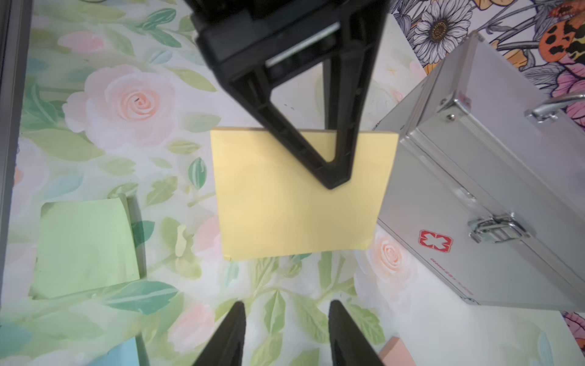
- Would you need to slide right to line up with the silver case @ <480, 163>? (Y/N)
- Y.
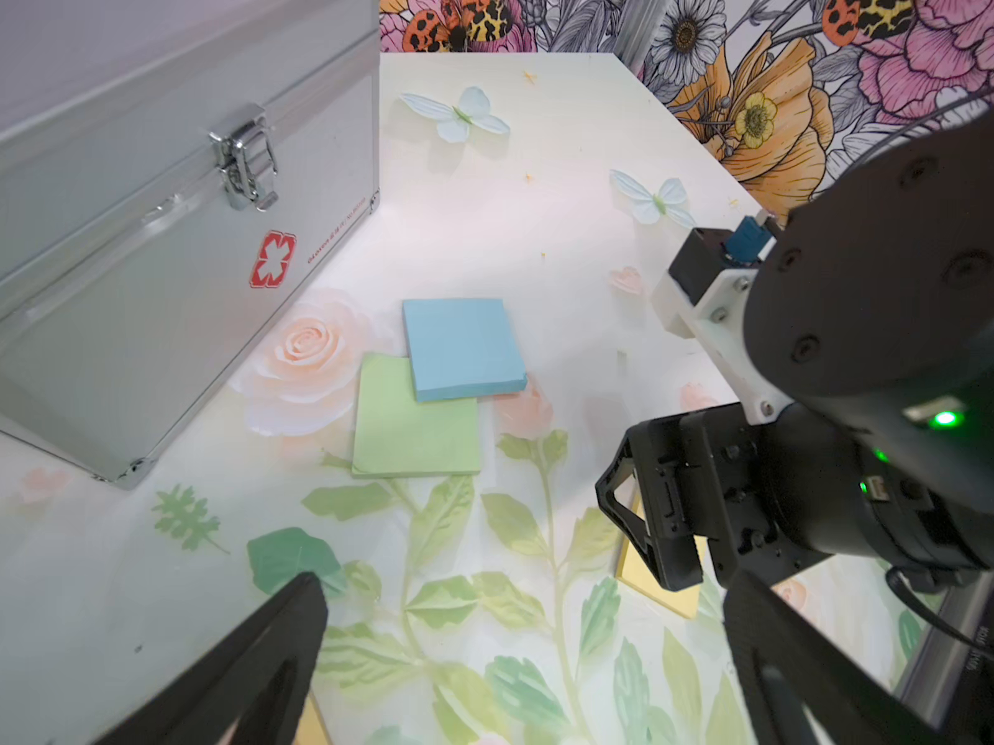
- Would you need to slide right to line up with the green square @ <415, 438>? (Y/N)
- N.
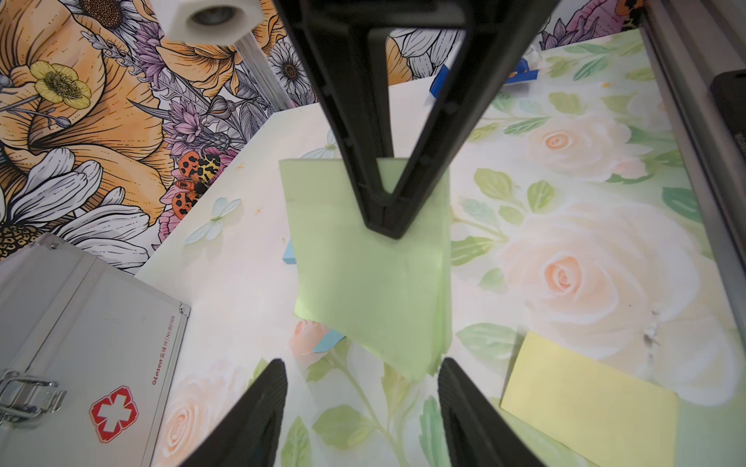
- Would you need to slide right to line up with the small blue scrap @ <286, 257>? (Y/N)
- N.
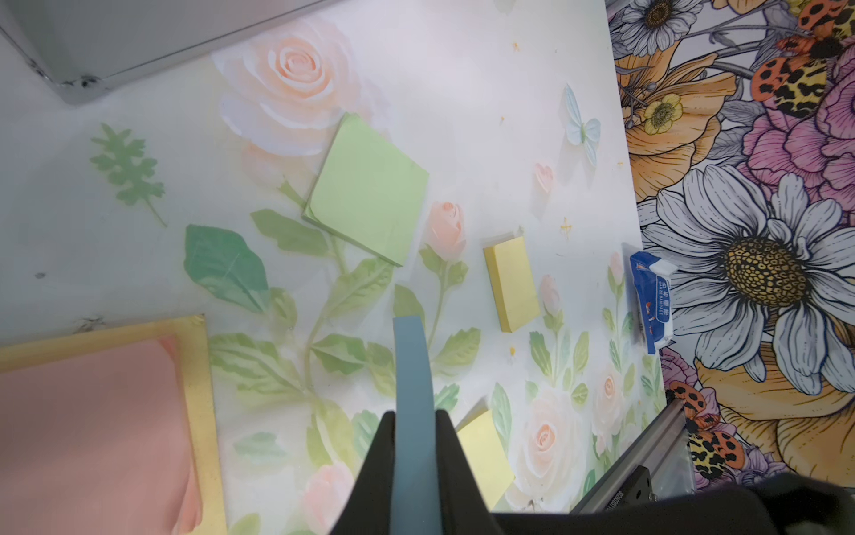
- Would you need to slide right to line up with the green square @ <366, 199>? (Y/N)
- N.
